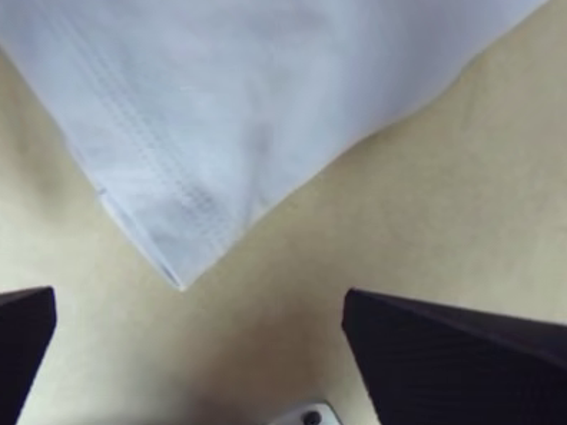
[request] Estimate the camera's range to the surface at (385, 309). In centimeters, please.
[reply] 9.7 centimeters or so.
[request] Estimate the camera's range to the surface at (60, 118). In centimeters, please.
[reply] 11.8 centimeters or so.
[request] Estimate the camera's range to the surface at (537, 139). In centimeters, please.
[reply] 17.7 centimeters or so.
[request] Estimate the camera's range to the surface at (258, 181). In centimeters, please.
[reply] 14.4 centimeters or so.
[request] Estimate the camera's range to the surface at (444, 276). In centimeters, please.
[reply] 18.5 centimeters or so.
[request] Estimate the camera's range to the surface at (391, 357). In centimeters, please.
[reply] 9.4 centimeters or so.
